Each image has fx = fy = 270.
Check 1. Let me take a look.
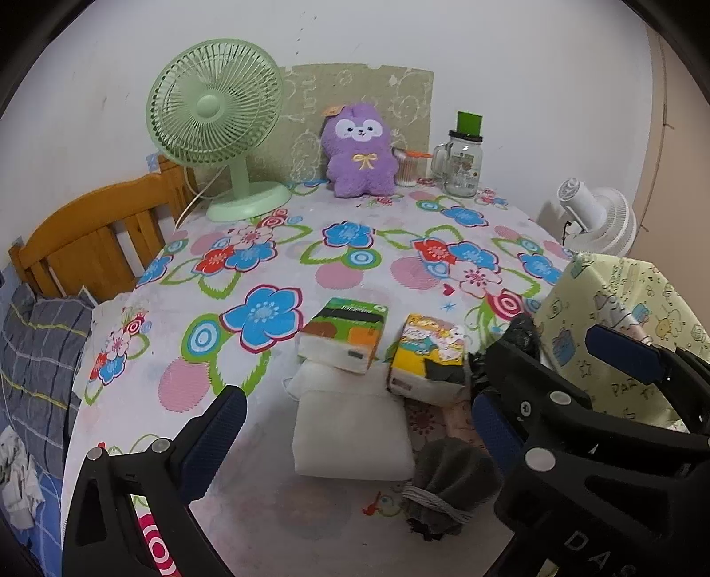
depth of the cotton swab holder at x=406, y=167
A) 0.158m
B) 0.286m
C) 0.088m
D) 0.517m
D) 0.517m
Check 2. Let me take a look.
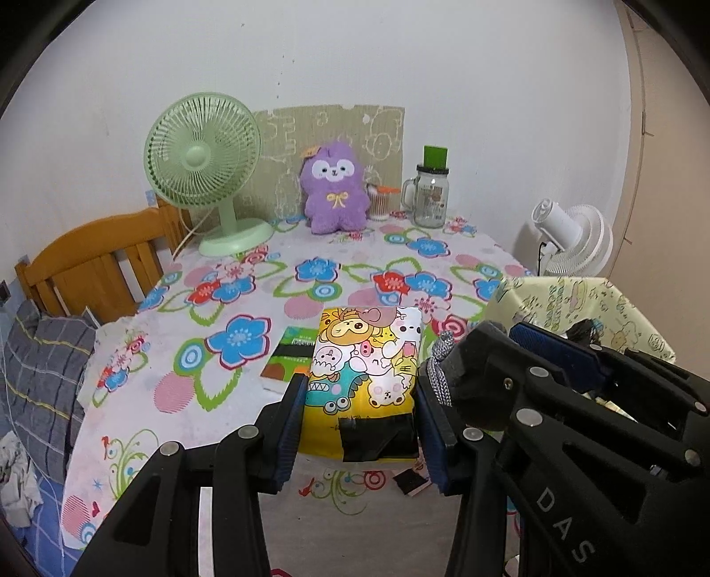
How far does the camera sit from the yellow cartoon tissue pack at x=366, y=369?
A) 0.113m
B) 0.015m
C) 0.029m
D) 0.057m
A) 0.113m
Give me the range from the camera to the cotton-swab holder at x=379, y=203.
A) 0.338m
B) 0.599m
B) 0.599m
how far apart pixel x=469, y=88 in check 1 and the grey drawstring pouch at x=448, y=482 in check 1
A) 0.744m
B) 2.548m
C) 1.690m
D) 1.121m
A) 0.744m
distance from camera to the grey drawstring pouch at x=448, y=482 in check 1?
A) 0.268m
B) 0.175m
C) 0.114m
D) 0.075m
C) 0.114m
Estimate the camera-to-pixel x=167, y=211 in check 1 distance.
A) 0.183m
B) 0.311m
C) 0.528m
C) 0.528m
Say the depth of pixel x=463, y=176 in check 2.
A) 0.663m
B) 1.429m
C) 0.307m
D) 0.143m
A) 0.663m
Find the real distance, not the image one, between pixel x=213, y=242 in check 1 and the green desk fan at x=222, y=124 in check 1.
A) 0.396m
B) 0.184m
B) 0.184m
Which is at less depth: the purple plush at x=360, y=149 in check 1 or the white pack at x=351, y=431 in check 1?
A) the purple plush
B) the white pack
B) the white pack
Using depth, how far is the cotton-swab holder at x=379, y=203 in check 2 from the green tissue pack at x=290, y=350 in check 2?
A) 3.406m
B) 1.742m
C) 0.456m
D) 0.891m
C) 0.456m
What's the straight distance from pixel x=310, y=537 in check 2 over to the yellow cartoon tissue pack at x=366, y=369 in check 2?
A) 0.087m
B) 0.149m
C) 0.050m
B) 0.149m
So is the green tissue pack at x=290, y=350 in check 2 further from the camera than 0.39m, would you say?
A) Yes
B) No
B) No
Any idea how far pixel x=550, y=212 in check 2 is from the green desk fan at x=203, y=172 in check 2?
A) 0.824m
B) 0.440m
A) 0.824m
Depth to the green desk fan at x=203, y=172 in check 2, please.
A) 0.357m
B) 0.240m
A) 0.357m
